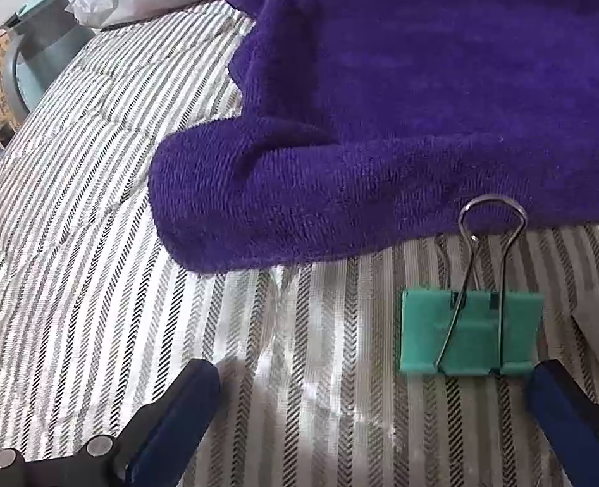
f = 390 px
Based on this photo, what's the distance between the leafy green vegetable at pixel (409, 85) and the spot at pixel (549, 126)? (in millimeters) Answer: No leafy green vegetable in this image
Where in the image can you see a green binder clip? Answer: (471, 332)
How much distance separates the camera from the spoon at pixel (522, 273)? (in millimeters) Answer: Not visible
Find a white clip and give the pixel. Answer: No white clip in view
For this image, determine the depth of the spot at pixel (587, 174). (in millimeters) Answer: About 105 mm
Point to a purple towel. Answer: (446, 93)
